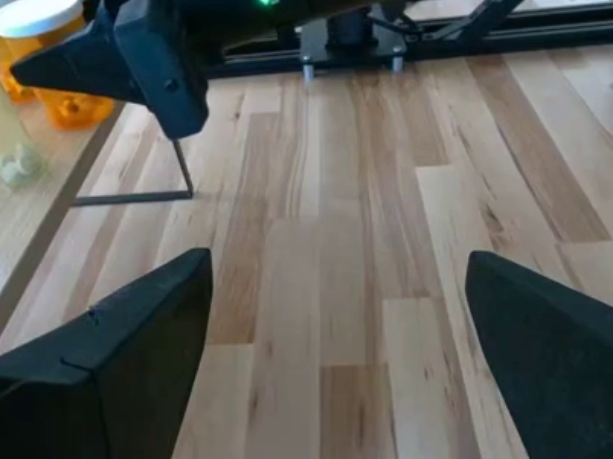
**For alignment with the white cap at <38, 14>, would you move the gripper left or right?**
left

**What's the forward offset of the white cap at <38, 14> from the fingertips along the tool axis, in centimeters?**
16.3 cm

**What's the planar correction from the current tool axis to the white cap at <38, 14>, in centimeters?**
14.4 cm left, 5.3 cm up

